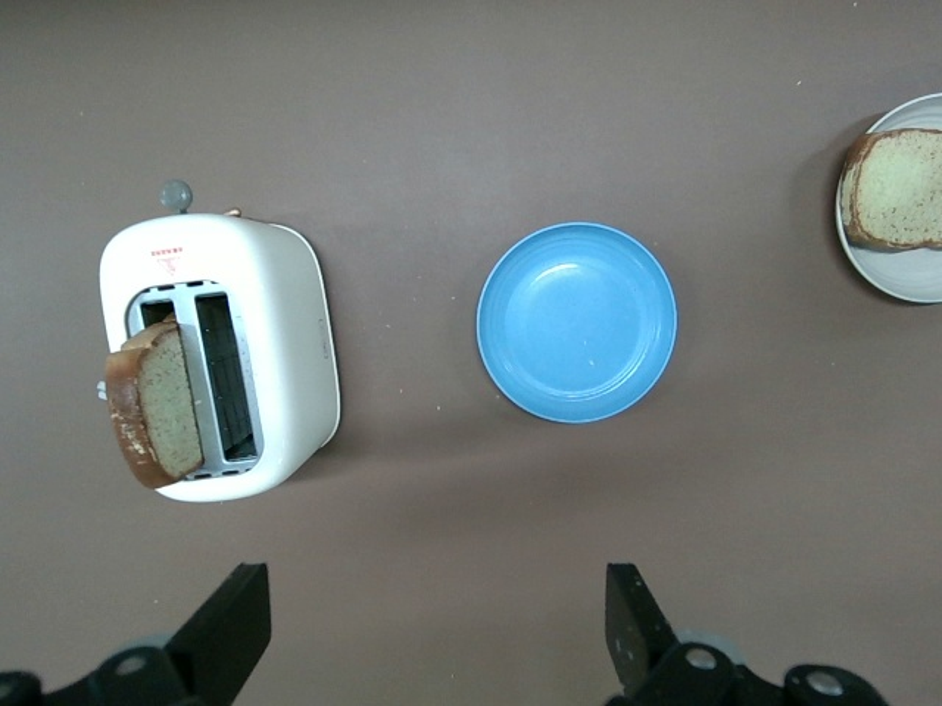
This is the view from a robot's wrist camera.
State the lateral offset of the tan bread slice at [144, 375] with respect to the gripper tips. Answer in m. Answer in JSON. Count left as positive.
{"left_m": 0.207}

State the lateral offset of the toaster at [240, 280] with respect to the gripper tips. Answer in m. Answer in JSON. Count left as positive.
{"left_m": 0.165}

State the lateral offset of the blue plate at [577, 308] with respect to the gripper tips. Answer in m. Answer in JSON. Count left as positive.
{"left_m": -0.113}

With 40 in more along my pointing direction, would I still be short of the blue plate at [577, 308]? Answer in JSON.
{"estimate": false}

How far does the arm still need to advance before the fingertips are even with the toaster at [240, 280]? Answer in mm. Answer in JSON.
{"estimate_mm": 267}

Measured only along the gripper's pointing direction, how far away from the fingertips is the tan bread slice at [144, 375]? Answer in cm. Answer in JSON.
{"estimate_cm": 21.0}

